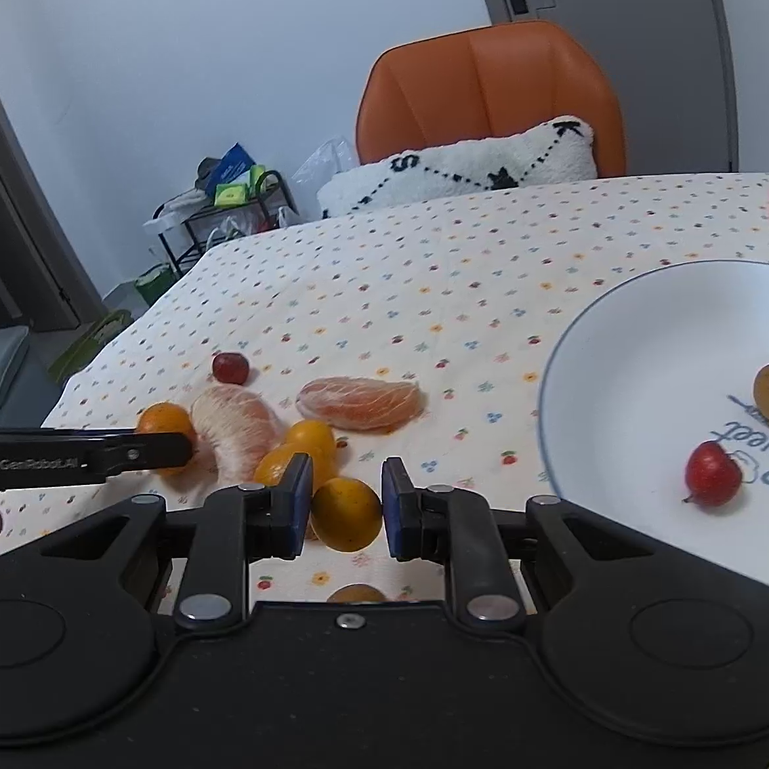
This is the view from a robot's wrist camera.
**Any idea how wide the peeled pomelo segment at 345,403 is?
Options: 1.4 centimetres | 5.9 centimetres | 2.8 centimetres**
2.8 centimetres

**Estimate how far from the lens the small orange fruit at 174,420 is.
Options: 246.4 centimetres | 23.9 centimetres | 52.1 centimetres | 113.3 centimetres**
23.9 centimetres

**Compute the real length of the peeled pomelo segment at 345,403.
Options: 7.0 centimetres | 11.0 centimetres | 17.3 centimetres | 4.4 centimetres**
7.0 centimetres

